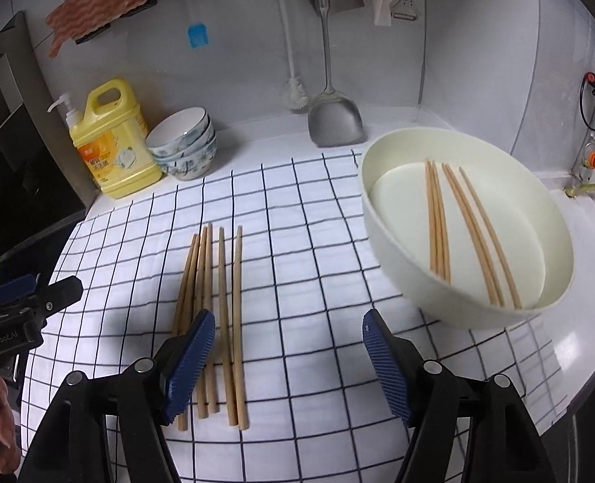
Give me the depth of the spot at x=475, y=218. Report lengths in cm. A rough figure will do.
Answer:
Approximately 27cm.
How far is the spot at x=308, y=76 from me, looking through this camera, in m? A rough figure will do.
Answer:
Close to 0.40m.
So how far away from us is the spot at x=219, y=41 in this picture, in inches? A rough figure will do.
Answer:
Somewhere near 13in.
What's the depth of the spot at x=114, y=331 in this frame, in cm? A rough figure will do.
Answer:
Somewhere near 24cm.
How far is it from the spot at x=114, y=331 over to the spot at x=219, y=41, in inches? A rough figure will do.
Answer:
About 18in, straight-line.
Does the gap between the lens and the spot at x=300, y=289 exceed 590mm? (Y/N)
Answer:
N
